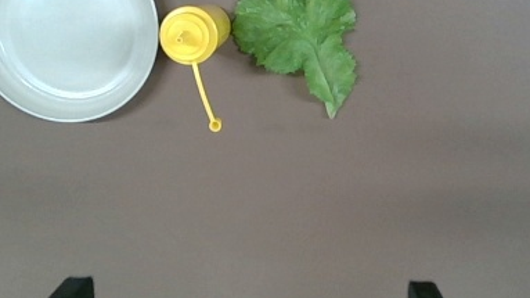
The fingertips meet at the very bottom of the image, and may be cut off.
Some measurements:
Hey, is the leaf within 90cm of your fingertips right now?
yes

